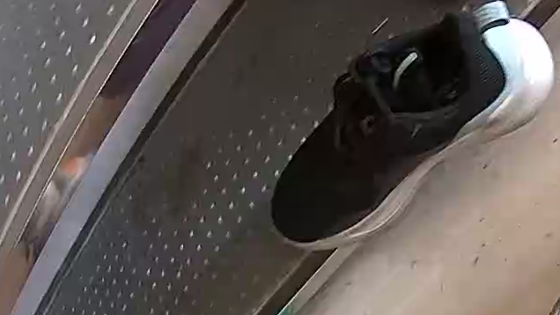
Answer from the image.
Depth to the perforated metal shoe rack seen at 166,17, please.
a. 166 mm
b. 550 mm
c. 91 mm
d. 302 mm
d. 302 mm
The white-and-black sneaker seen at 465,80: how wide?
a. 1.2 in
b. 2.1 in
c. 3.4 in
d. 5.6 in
c. 3.4 in
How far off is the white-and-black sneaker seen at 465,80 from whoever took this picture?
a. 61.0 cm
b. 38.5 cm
b. 38.5 cm
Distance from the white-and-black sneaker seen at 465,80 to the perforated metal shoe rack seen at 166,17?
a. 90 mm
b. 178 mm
b. 178 mm
